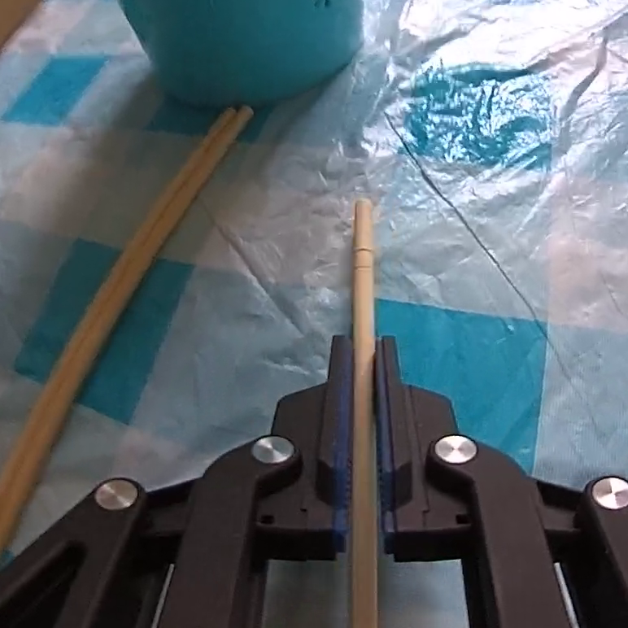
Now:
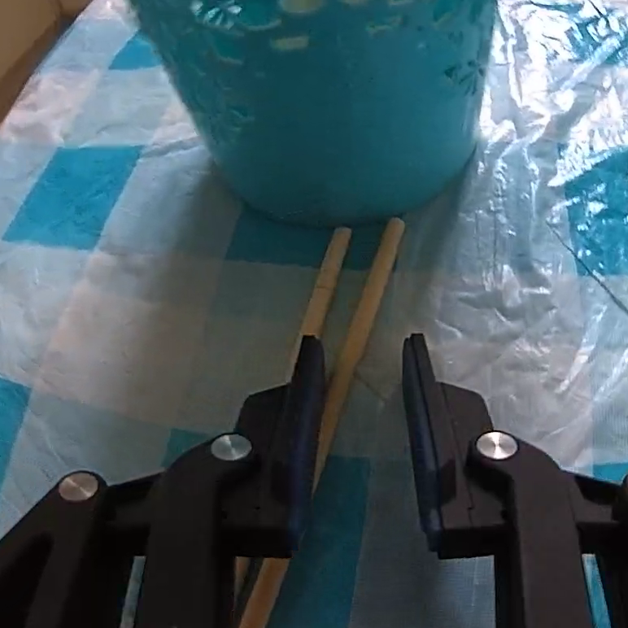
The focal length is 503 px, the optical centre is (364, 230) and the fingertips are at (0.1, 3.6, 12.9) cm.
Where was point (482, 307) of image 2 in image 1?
[309, 169]
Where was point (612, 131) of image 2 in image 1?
[480, 52]
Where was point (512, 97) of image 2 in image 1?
[398, 22]
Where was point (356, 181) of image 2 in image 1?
[232, 76]
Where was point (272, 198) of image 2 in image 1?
[182, 88]
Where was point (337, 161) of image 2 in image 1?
[214, 55]
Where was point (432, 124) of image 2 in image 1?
[293, 33]
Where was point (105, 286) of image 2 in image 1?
[60, 150]
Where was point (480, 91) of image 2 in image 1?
[350, 12]
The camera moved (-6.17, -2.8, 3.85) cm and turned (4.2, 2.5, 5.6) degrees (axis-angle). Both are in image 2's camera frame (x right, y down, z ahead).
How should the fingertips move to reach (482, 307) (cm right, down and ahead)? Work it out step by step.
Same point in image 1: (309, 169)
Lens distortion: small
Without the rotation = (309, 169) rotated by (-4.2, -2.5, -5.6) degrees = (283, 213)
Disparity in x = 283 − 482 = -199 px
Pixels from centre = 283 − 364 = -81 px
Depth = (focal length × move right − pixels from centre × move ahead) / disparity = (503 × (-6.17) − (-81) × 3.85) / (-199) = (-3103.51 − (-311.85)) / (-199) = -2791.66 / (-199) = 14.0 cm
Right of the camera = (x − centre x) × depth / focal length = (482 − 364) × 14.0 / 503 = 3.3 cm
Down from the camera = (y − centre y) × depth / focal length = (307 − 230) × 14.0 / 503 = 2.1 cm
Offset = (right, down, depth) − fingertips = (3.3, 2.1, 14.0) − (0.1, 3.6, 12.9) = (3.2, -1.5, 1.1) cm
Between the fingers? maybe
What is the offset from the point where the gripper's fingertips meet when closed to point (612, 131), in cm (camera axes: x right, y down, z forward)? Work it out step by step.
Same point in image 1: (480, 52)
Lens distortion: too large to triangulate
Estimated depth ≈ 17.3 cm
Right of the camera ≈ 9.5 cm
Down from the camera ≈ -3.8 cm
Offset = (right, down, depth) − fingertips = (9.5, -3.8, 17.3) − (0.1, 3.6, 12.9) = (9.4, -7.4, 4.4) cm
Between the fingers? no
